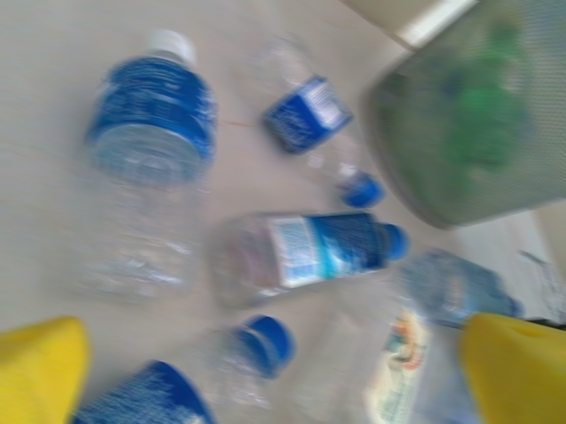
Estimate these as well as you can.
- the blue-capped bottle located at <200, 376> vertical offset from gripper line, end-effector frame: down by 6.5 cm
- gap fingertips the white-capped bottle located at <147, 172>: 10.6 cm
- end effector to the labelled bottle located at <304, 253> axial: 11.6 cm
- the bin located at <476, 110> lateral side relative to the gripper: right
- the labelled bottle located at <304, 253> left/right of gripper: right
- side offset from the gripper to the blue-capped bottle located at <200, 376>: left by 3.0 cm
